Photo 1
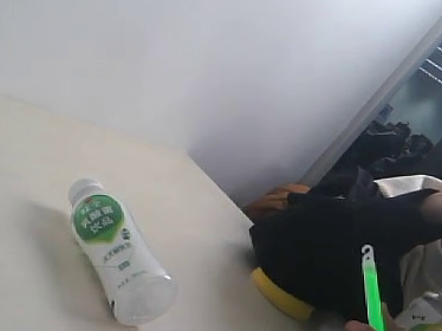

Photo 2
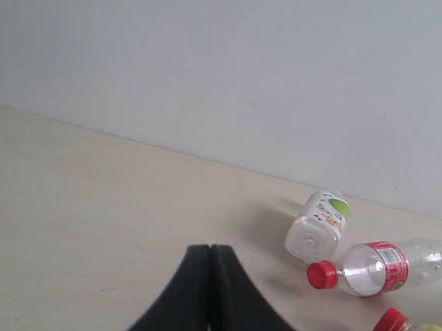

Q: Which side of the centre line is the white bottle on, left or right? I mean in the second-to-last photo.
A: left
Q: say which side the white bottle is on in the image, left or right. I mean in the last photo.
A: right
